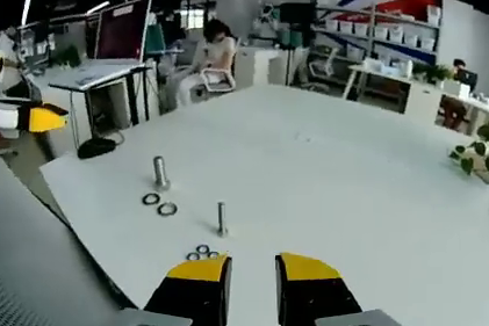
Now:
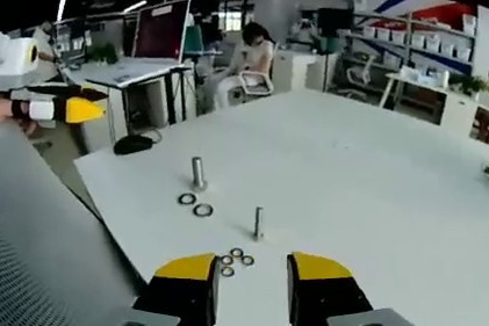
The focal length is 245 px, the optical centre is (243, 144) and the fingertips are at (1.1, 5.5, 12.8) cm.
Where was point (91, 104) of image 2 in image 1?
[53, 114]
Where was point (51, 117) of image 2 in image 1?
[15, 126]
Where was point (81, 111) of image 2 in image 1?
[44, 121]
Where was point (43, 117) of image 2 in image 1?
[8, 126]
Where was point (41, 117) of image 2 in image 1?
[5, 126]
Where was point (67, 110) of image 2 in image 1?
[31, 119]
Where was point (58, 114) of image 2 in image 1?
[22, 123]
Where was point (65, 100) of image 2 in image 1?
[29, 109]
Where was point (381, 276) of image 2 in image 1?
[353, 265]
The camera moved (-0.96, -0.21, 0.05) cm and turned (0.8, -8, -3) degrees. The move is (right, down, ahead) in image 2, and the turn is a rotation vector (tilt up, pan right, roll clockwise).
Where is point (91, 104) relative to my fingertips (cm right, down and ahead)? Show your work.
Same point in image 1: (53, 114)
Lens distortion: too large to triangulate
Depth by eye: about 24.3 cm
Right of the camera: about -17.9 cm
Down from the camera: about -4.7 cm
From the fingertips = (right, down, depth) - fingertips = (-17.9, -4.7, 24.3) - (1.1, 5.5, 12.8) = (-19.0, -10.2, 11.5) cm
Would the fingertips close on that exact spot? no
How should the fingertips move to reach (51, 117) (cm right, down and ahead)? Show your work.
Same point in image 1: (15, 126)
Lens distortion: too large to triangulate
Depth by eye: about 21.3 cm
Right of the camera: about -21.9 cm
Down from the camera: about -3.1 cm
From the fingertips = (right, down, depth) - fingertips = (-21.9, -3.1, 21.3) - (1.1, 5.5, 12.8) = (-23.0, -8.6, 8.5) cm
Would the fingertips close on that exact spot? no
